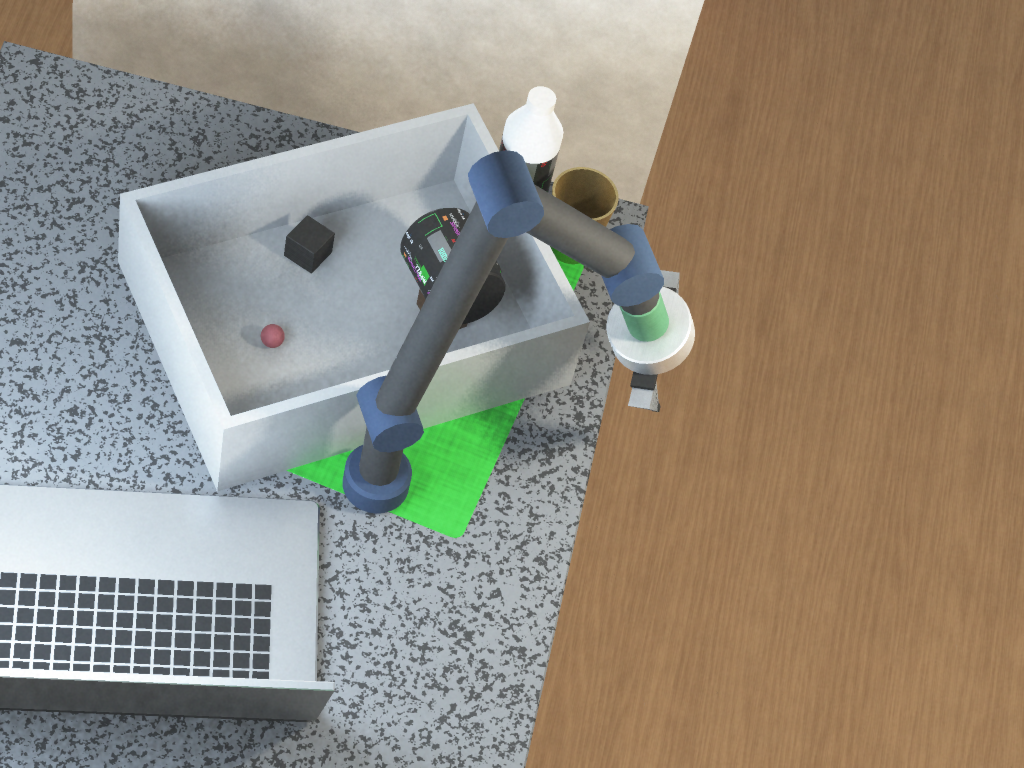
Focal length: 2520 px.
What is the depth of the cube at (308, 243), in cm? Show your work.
True size ≈ 5.0 cm
Edges: (296, 263), (321, 225)
Size in the image = √((321 - 296)² + (263 - 225)²) = 45 px
Distance = focal length × true size / size in the image = 2520 × 5.0 / 45 = 280.0 cm
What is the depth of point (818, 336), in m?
3.605
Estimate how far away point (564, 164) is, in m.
3.273
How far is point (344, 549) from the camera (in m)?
2.538
